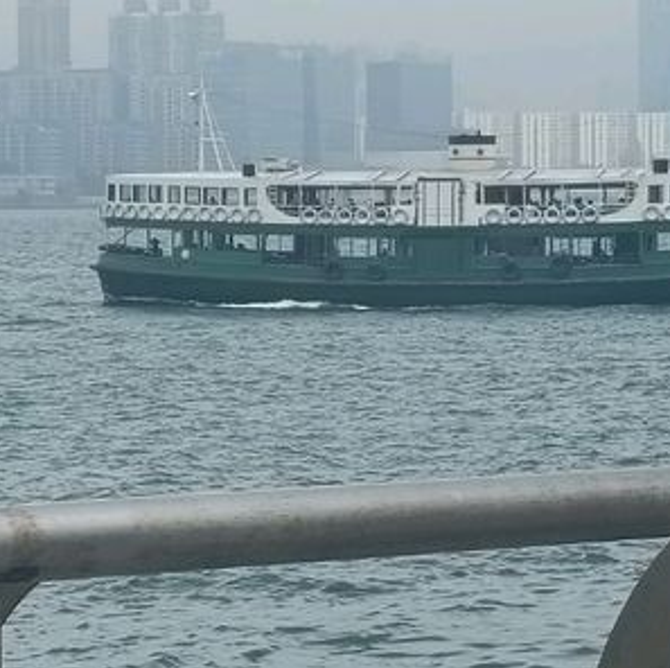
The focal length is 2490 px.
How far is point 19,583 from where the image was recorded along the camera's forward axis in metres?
2.84

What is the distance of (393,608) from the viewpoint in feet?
60.3

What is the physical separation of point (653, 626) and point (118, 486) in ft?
108

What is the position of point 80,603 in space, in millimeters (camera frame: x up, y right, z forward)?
(-2056, -1944, 19002)

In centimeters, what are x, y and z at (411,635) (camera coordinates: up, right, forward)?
(-206, 52, 1715)

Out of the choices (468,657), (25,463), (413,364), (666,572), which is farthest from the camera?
(413,364)

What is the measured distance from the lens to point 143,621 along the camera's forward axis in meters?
18.4

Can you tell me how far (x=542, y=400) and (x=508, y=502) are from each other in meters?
48.5

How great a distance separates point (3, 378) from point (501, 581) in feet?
136

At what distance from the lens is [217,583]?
66.8 feet

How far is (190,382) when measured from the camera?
5758 cm

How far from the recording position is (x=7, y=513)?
2.82 metres

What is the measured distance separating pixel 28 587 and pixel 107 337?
71.3m

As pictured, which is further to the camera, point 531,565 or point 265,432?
point 265,432

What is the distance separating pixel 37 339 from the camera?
248ft

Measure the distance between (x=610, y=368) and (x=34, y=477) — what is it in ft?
83.3

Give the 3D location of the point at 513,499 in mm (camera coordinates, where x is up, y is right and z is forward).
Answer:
(-202, 217, 3061)

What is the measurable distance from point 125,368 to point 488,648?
45.1 m

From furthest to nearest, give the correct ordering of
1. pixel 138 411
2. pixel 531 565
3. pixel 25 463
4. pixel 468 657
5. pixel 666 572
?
pixel 138 411, pixel 25 463, pixel 531 565, pixel 468 657, pixel 666 572

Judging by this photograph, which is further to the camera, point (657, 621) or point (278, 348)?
point (278, 348)

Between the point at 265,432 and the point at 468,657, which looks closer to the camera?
the point at 468,657

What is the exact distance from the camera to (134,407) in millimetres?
50144

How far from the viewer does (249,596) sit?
22.8 m
